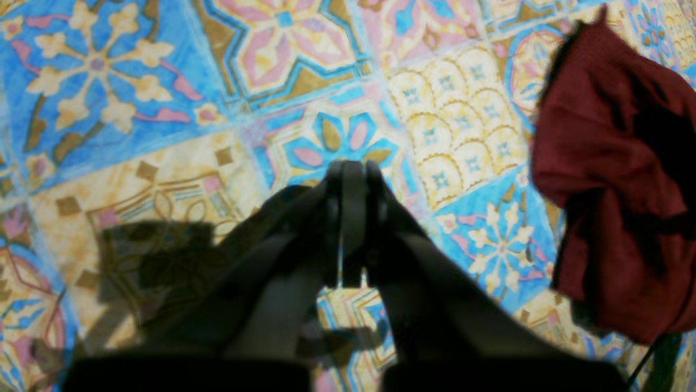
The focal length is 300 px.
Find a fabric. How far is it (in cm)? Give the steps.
Location: (615, 142)
Endpoints: (613, 32), (613, 329)
Size in the image = 329 - 32 = 297 px
Physical size ≈ 24.0 cm
Distance from the camera = focal length × physical size / size in the image = 300 × 24.0 / 297 = 24.2 cm
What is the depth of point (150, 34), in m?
0.14
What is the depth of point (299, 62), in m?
0.16
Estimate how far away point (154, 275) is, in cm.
13.5
